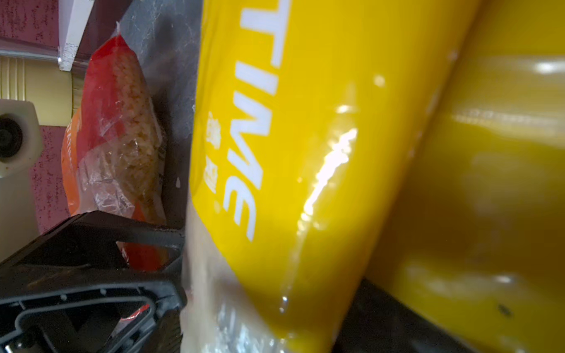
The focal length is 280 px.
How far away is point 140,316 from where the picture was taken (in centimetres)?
11.4

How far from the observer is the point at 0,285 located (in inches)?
3.80

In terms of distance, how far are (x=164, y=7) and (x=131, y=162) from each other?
0.430ft

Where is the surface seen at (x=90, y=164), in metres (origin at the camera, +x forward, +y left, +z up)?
(0.207, 0.159, 0.010)

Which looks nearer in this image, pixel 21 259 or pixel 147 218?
pixel 21 259

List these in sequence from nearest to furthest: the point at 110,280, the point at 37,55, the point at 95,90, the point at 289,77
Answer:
the point at 289,77 < the point at 110,280 < the point at 95,90 < the point at 37,55

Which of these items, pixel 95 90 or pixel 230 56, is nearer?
pixel 230 56

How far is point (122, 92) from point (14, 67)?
1.236ft

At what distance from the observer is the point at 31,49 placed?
0.379m

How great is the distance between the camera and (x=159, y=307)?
0.110m

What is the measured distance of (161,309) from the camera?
110 millimetres

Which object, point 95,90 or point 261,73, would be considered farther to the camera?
point 95,90

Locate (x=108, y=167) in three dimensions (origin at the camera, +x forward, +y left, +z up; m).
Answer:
(0.195, 0.134, 0.007)

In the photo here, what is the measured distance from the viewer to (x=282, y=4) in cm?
5.6

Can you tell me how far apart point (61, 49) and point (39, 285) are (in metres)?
0.414

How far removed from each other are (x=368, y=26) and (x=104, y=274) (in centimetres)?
12.4

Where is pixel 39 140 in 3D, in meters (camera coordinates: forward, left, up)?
(0.129, 0.131, 0.018)

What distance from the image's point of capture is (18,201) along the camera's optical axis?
5.06 inches

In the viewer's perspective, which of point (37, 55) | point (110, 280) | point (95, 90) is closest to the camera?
point (110, 280)

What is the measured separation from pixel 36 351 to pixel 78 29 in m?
0.309

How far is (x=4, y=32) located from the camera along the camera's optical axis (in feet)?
1.636

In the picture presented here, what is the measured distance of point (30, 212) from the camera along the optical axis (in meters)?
0.136

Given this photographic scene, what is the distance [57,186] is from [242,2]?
736mm
